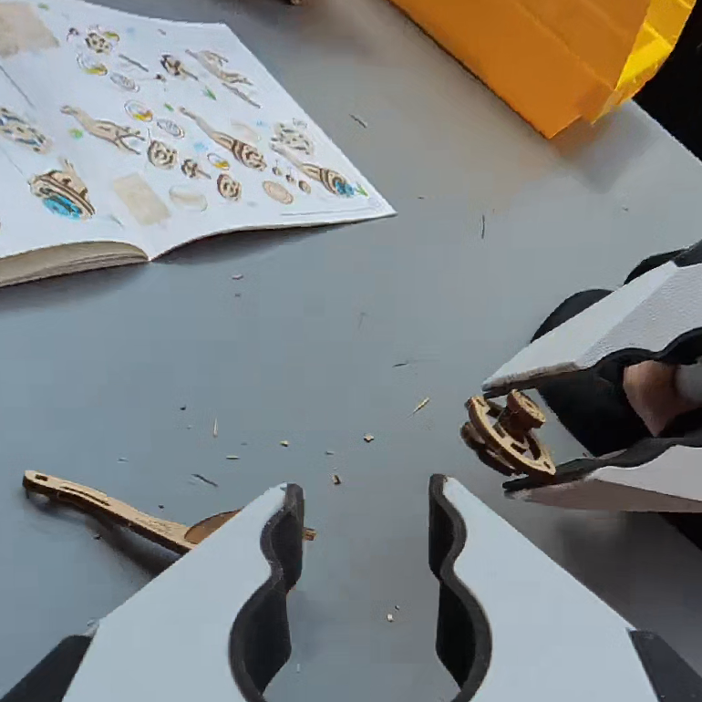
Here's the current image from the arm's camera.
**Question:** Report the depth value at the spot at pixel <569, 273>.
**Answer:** 0.455 m, roughly.

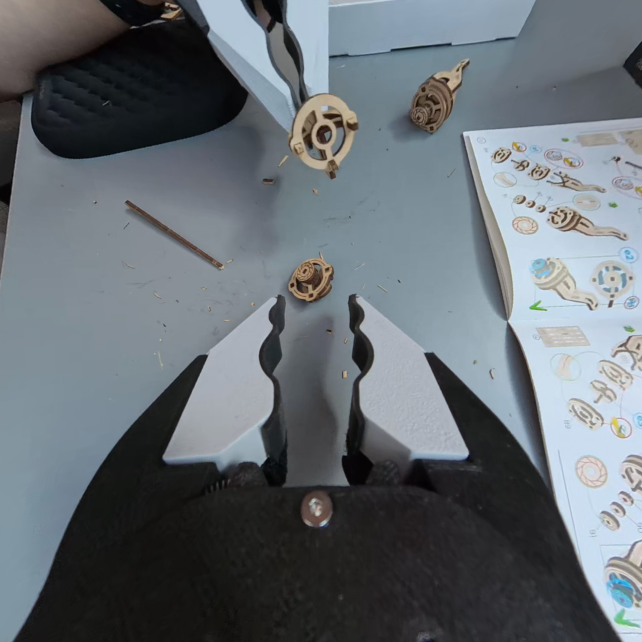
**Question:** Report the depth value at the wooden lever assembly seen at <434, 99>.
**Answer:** 0.194 m, roughly.

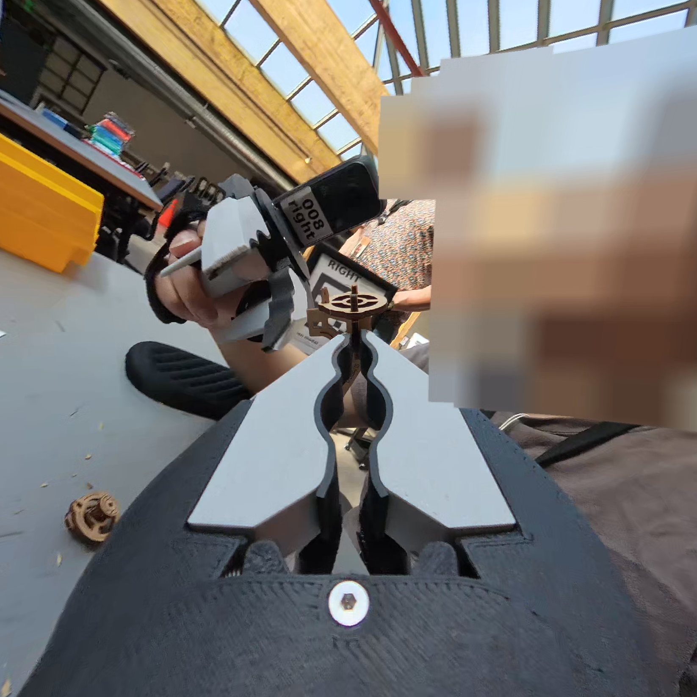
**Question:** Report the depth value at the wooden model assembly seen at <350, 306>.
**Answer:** 0.142 m, roughly.

